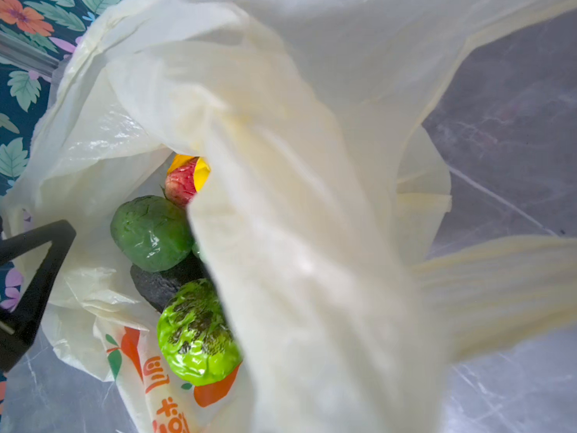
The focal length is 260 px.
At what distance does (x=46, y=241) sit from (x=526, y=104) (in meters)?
0.364

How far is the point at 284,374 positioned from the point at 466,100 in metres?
0.198

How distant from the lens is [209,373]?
19.0 cm

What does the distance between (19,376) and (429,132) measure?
2.357 feet

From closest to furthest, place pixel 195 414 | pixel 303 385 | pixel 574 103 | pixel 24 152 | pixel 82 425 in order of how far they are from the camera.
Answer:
1. pixel 303 385
2. pixel 574 103
3. pixel 195 414
4. pixel 82 425
5. pixel 24 152

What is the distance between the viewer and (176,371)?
19.4 cm

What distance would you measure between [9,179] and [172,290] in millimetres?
605

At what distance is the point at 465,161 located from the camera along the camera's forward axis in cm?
17.2

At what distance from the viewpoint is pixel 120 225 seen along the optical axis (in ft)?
0.688

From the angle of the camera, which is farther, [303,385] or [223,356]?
[223,356]

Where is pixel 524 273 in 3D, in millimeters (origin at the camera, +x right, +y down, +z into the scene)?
(142, 32, 152)

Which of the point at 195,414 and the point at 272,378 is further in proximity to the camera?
the point at 195,414

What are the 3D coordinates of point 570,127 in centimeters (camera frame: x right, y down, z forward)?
(16.8, -5.0, 14.7)

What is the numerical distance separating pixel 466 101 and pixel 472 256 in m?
0.100

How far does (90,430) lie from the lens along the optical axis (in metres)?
0.358

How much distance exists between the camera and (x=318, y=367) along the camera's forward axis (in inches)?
5.12

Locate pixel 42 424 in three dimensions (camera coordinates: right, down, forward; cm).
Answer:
(-37.5, 29.4, 42.4)

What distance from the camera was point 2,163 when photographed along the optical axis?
0.550 meters

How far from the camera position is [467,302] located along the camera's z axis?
0.165m

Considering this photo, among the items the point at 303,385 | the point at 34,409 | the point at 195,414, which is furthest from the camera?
the point at 34,409

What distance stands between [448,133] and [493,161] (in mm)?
33

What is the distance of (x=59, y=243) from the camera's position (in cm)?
22.4
